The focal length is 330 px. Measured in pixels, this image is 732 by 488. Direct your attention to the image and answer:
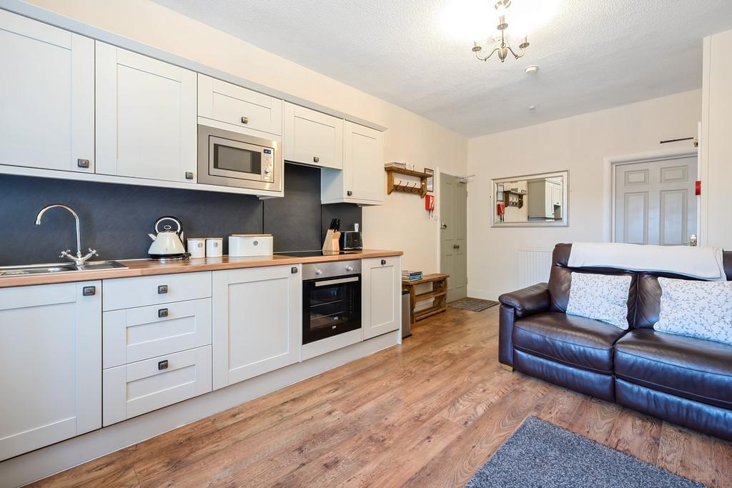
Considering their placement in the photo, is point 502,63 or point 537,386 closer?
point 537,386

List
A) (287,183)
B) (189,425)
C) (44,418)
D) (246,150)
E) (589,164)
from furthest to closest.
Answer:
1. (589,164)
2. (287,183)
3. (246,150)
4. (189,425)
5. (44,418)

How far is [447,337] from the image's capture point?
11.4 feet

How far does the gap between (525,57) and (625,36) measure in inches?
28.8

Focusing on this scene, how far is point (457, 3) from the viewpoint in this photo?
2.29 metres

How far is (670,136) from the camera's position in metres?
3.84

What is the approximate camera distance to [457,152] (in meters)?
5.30

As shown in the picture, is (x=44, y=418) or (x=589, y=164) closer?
(x=44, y=418)

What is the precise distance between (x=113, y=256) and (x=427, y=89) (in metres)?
3.34

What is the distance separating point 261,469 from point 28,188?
1970 mm

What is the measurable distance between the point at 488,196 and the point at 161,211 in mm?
4586

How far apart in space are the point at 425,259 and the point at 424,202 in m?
0.81

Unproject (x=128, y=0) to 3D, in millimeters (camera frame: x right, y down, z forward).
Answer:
(-1578, -1619, 2186)

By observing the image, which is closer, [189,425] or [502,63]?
[189,425]

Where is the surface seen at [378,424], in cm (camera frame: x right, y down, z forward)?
(7, 106, 193)

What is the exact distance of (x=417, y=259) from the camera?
452 cm

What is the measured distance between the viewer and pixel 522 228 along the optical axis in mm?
4977

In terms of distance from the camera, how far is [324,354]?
2660 millimetres

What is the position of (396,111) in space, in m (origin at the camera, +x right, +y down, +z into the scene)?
(0.39, -1.68, 4.19)

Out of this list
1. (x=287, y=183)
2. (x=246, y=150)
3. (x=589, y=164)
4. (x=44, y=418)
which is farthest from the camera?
(x=589, y=164)

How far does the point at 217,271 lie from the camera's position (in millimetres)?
2002

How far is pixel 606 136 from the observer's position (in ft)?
14.0

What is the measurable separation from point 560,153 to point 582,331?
130 inches
